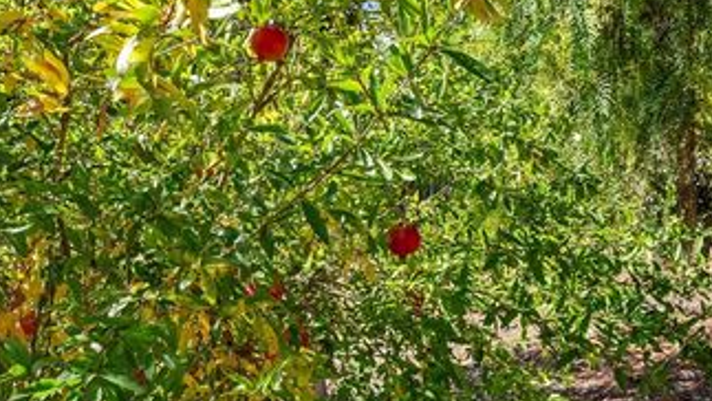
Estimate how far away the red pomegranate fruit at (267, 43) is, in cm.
143.3
